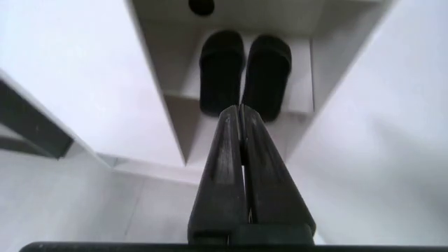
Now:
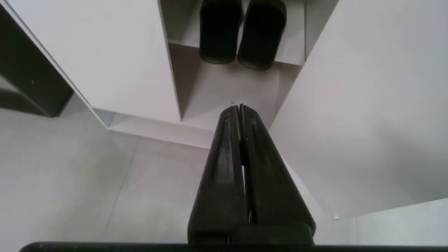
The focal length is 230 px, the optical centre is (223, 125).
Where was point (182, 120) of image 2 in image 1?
[186, 164]
